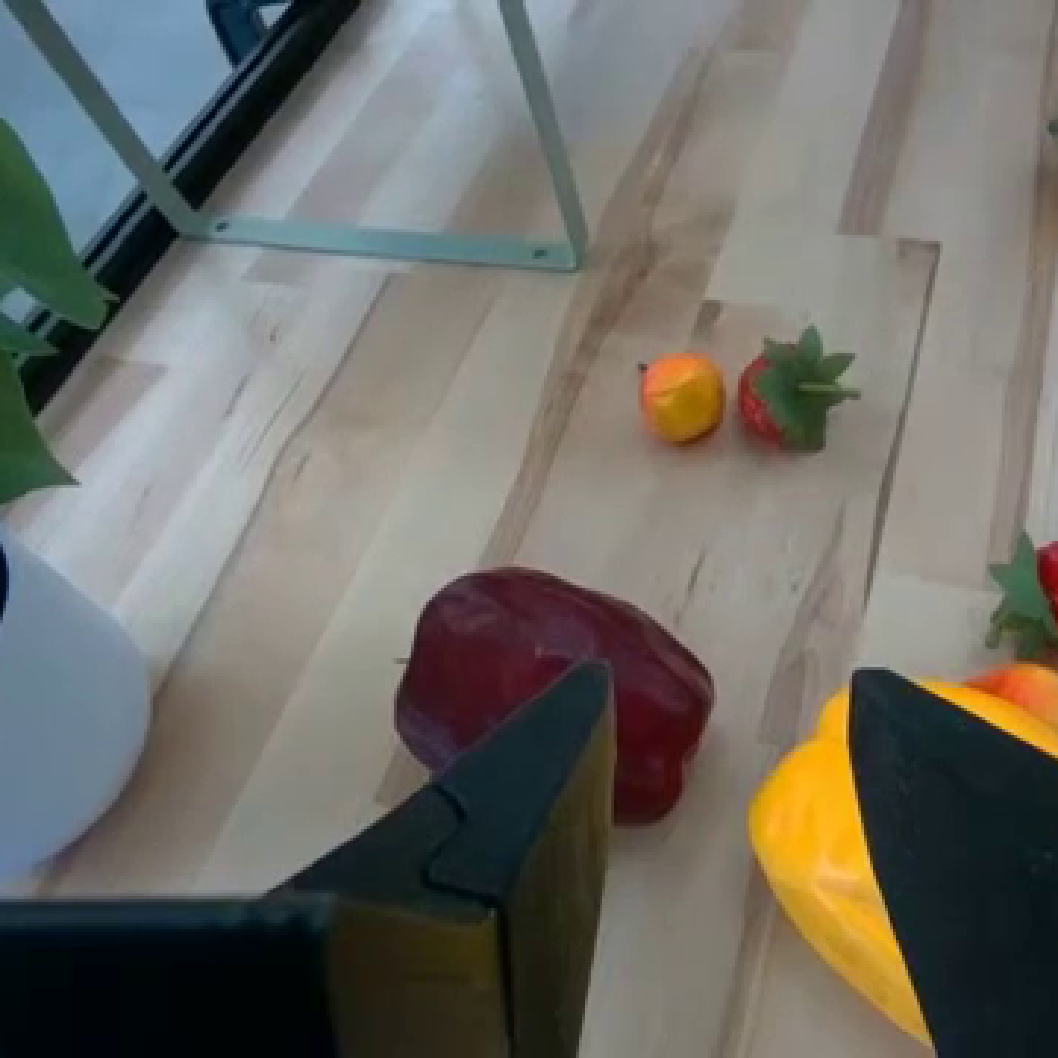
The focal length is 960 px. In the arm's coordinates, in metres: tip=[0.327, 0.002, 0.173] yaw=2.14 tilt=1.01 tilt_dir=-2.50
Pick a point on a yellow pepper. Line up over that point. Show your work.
Yellow pepper: pixel (803, 818)
Where the gripper would land: (764, 1009)
Error right in the picture: about 0.012 m
Error up in the picture: about 0.027 m
Picture right, in the arm's axes = (cos(yaw), sin(yaw)) = (cos(2.14), sin(2.14)) = (-0.539, 0.842)
Picture up, in the arm's axes = (-sin(yaw), cos(yaw)) = (-0.842, -0.539)
Move = error right * picture right + error up * picture up = 0.012 * (-0.539, 0.842) + 0.027 * (-0.842, -0.539) = (-0.029, -0.004) m
New position = tip + move = (0.327, 0.002) + (-0.029, -0.004) = (0.298, -0.002) m
Distance to move = sqrt((-0.029)^2 + (-0.004)^2) = 0.029 m
Lined up before the move (within 0.02 m)? 0.029 >= 0.02, so no
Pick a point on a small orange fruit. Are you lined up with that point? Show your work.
Small orange fruit: pixel (680, 398)
Where the gripper would land: (764, 1009)
Error right in the picture: about -0.015 m
Error up in the picture: about 0.185 m
Picture right, in the arm's axes = (cos(yaw), sin(yaw)) = (cos(2.14), sin(2.14)) = (-0.539, 0.842)
Picture up, in the arm's axes = (-sin(yaw), cos(yaw)) = (-0.842, -0.539)
Move = error right * picture right + error up * picture up = -0.015 * (-0.539, 0.842) + 0.185 * (-0.842, -0.539) = (-0.148, -0.112) m
New position = tip + move = (0.327, 0.002) + (-0.148, -0.112) = (0.179, -0.110) m
Distance to move = sqrt((-0.148)^2 + (-0.112)^2) = 0.186 m
Lined up (within 0.02 m)? 0.186 >= 0.02, so no
